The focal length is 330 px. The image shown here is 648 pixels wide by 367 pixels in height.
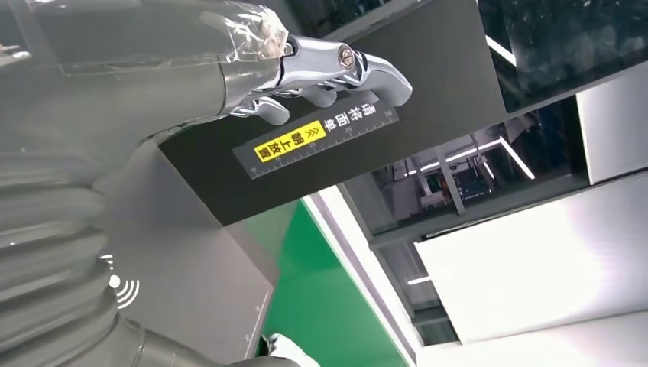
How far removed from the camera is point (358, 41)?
12.76 inches
